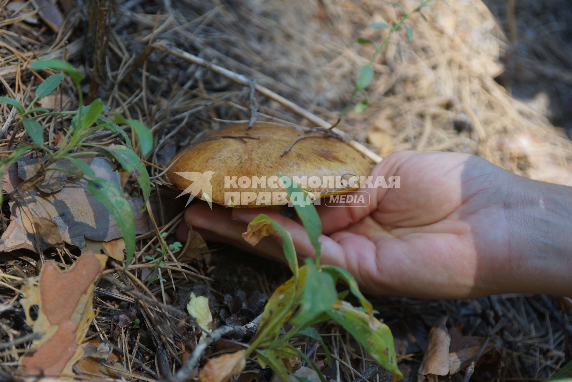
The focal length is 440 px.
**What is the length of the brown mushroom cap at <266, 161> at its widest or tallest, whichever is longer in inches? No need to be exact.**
Roughly 4 in

